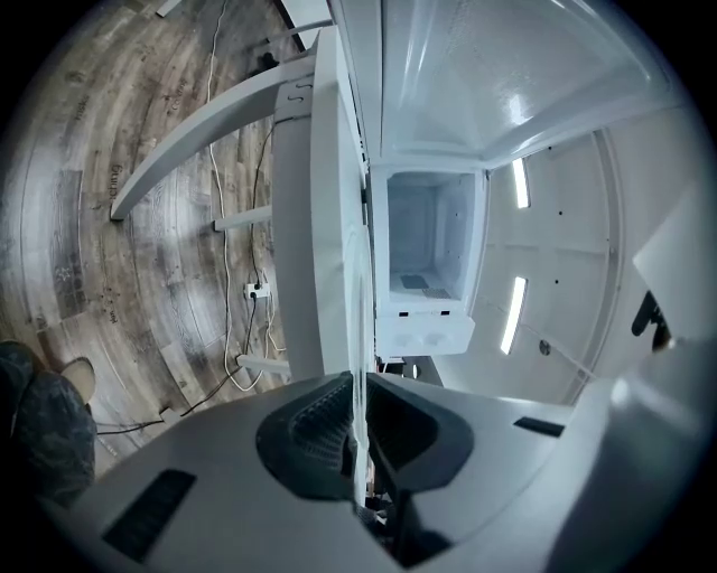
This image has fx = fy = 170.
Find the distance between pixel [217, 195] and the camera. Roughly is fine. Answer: 0.65 m.
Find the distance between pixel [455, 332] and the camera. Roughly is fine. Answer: 0.36 m.
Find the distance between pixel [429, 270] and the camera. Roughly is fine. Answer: 0.56 m.
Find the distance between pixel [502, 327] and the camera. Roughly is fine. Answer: 2.83 m.
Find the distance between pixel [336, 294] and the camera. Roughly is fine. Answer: 0.12 m.
